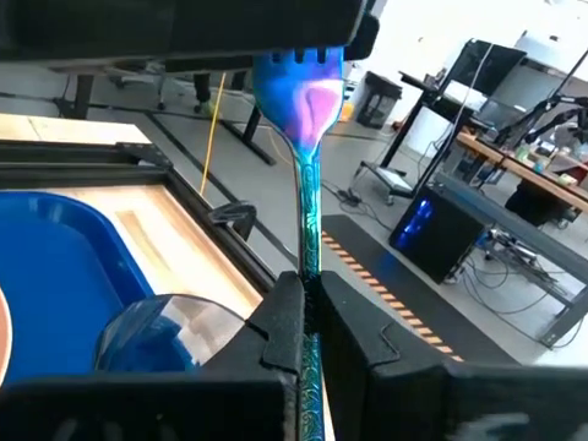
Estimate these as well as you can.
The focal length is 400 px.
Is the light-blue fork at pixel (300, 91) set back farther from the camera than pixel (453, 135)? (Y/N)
N
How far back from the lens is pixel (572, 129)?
I'd estimate 2.845 meters.
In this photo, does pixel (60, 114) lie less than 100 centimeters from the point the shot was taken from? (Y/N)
N
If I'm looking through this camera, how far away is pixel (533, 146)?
The depth is 2.914 meters.
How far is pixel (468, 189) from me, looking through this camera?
Estimated at 2.685 meters.
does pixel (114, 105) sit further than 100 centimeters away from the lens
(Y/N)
Y
